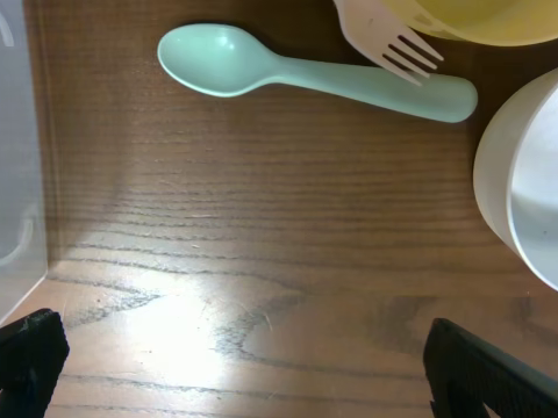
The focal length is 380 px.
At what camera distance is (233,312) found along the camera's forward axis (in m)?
0.222

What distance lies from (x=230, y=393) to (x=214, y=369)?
2.0 centimetres

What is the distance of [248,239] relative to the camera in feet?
0.695

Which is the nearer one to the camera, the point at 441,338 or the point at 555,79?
the point at 441,338

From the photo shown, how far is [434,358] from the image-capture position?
9.6cm

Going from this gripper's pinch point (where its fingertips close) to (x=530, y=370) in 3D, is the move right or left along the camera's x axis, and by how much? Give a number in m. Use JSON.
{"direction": "right", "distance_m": 0.055}

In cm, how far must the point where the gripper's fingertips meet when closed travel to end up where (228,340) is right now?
14.1

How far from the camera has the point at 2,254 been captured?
198 millimetres

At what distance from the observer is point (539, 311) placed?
240mm

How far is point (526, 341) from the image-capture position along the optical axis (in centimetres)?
24.4

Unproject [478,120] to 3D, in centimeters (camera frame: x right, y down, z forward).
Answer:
(10.4, -4.7, 20.8)

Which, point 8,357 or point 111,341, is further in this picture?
point 111,341

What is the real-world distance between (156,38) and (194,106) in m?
0.038

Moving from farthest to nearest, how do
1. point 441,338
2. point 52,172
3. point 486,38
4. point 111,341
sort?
point 111,341 → point 52,172 → point 486,38 → point 441,338

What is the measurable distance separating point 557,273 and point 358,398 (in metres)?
0.131

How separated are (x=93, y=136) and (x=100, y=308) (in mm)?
100

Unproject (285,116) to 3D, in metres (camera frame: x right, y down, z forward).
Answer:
(0.003, -0.048, 0.198)

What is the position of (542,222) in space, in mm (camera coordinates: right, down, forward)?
(145, 7, 224)

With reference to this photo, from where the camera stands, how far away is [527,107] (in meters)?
0.170

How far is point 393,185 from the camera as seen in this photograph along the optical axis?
0.212m

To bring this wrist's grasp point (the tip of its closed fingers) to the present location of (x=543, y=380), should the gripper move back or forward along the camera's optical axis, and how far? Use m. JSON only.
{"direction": "back", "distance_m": 0.025}

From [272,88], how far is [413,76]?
0.070 meters

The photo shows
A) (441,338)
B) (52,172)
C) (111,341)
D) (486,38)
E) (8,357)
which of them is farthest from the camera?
(111,341)

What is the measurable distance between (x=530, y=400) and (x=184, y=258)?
0.568 feet

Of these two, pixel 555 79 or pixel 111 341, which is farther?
pixel 111 341

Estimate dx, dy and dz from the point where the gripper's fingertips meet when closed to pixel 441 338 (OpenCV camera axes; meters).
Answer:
(0.048, -0.004, -0.001)

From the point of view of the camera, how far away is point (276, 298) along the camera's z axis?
0.728ft
